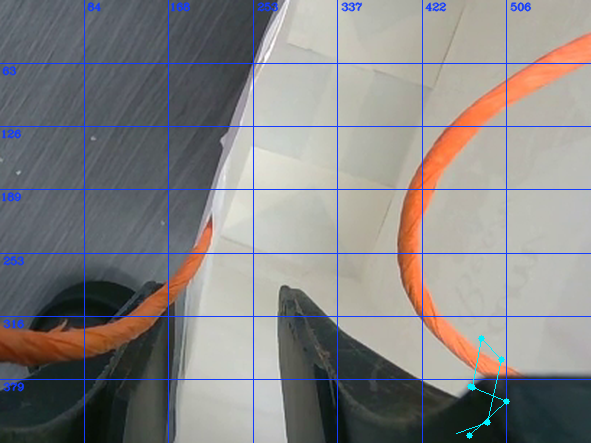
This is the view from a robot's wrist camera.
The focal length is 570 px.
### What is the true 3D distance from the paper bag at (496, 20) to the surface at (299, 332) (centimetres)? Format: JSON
{"value_cm": 27.5}

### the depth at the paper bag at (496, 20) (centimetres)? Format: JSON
{"value_cm": 32.3}

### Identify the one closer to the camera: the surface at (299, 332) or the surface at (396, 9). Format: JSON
{"value": "surface at (299, 332)"}

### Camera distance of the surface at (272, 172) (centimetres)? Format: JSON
{"value_cm": 38.6}

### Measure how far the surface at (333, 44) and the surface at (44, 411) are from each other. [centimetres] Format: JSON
{"value_cm": 34.0}

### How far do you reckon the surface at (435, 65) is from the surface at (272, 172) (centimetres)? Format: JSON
{"value_cm": 12.7}

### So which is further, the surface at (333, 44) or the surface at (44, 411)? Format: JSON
{"value": "surface at (333, 44)"}

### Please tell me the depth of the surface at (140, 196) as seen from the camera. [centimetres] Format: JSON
{"value_cm": 37.8}

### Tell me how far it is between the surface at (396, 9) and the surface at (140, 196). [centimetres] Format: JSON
{"value_cm": 20.7}

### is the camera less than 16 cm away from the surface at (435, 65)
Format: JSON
{"value": false}

